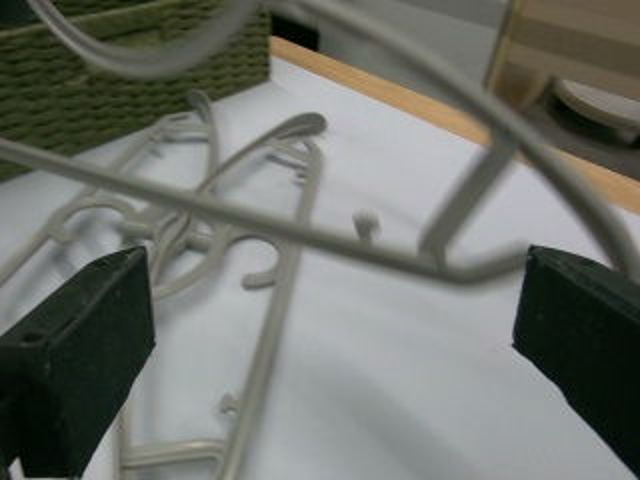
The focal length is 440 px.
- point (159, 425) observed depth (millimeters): 239
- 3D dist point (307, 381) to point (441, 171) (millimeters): 261
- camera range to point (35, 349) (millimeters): 58
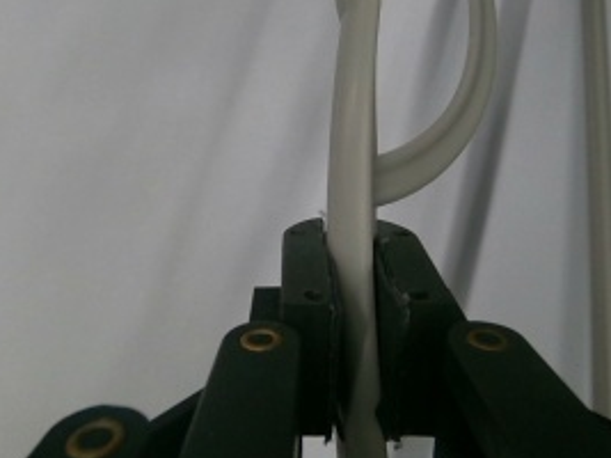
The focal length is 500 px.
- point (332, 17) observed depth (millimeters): 227
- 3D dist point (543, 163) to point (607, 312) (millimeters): 61
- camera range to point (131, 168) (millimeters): 222
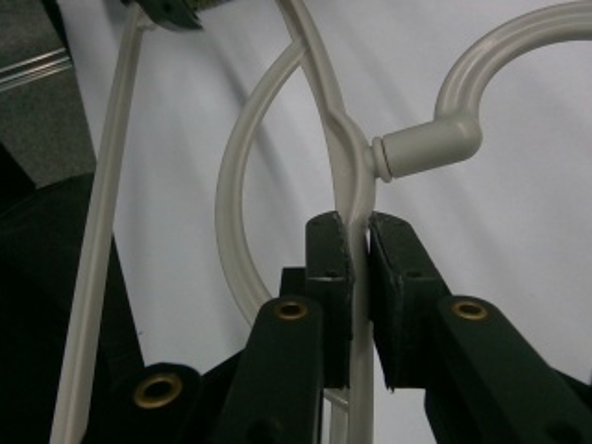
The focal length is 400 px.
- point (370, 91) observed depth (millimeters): 262
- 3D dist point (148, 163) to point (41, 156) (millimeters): 990
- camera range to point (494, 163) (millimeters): 231
